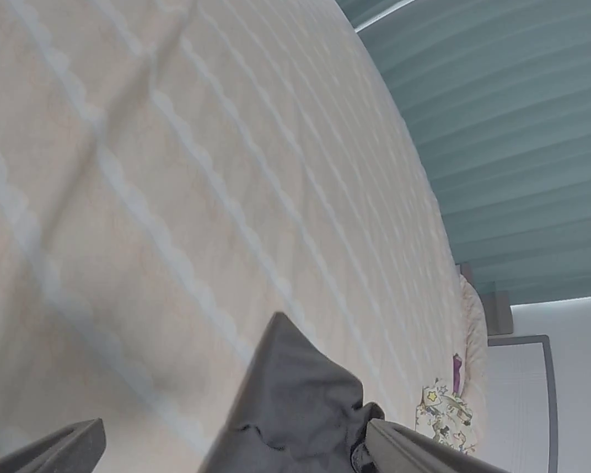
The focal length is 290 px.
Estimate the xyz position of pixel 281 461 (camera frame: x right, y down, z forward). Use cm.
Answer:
(-0.3, 17.3, 18.0)

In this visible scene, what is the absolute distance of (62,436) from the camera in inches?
1.98

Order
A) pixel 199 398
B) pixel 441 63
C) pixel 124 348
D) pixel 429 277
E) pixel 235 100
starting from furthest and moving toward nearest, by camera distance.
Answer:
pixel 441 63 → pixel 429 277 → pixel 235 100 → pixel 199 398 → pixel 124 348

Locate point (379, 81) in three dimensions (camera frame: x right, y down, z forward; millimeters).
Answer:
(312, -558, 995)

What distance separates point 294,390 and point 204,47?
0.356 m

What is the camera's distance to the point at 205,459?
0.158m

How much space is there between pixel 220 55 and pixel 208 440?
377 millimetres

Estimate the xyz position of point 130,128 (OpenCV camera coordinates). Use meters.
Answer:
(-0.116, -0.084, 0.185)

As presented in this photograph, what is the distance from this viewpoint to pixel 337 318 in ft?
1.124

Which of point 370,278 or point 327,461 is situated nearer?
point 327,461

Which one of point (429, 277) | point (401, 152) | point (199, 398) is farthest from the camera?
point (401, 152)

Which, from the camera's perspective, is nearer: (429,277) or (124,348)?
(124,348)

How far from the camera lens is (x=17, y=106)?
4.68 inches

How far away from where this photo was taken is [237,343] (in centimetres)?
21.2

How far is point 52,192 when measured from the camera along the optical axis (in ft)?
0.420

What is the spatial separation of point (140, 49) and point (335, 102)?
395 mm

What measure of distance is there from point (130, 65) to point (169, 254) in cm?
16.2

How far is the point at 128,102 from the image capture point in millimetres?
185

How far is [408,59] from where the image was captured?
127.9 cm

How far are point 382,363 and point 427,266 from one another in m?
0.461

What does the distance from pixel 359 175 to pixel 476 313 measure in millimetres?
1149

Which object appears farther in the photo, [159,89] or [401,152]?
[401,152]

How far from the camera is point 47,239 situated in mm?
121
